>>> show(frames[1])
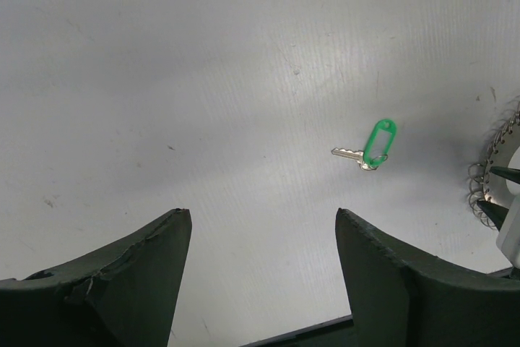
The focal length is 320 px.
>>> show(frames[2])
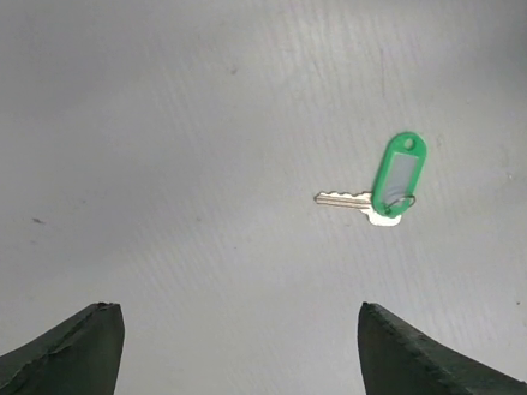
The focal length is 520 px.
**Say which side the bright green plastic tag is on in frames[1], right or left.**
right

